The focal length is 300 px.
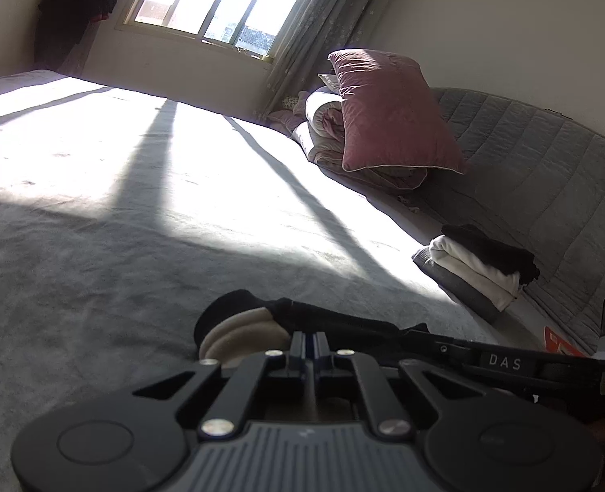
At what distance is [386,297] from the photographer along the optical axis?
1.072 ft

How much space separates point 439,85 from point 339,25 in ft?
4.01

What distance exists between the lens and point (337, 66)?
107.8 cm

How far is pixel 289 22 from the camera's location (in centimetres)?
211.8

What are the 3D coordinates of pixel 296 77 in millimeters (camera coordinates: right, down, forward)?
(-52, -1362, 2177)

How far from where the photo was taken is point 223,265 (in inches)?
9.74

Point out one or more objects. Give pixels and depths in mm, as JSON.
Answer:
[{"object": "quilted headboard", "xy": [551, 177], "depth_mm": 731}, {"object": "folded garment", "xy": [243, 330], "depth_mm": 139}, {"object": "pink pillow", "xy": [390, 111], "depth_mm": 882}, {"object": "grey bed", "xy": [107, 245], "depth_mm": 199}]

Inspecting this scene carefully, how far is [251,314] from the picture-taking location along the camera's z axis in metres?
0.14

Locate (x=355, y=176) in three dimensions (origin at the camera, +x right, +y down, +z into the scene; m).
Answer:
(0.193, -0.257, 1.079)

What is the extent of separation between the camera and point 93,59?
167.2cm

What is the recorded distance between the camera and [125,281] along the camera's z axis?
17.7 centimetres

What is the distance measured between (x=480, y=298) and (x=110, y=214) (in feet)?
1.70

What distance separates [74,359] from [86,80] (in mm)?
2753

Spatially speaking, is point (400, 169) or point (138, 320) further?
point (400, 169)

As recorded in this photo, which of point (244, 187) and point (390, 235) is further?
point (390, 235)

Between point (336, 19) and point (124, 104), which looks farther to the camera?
point (336, 19)

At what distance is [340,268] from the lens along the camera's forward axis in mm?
347

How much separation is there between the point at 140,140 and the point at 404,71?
0.97m
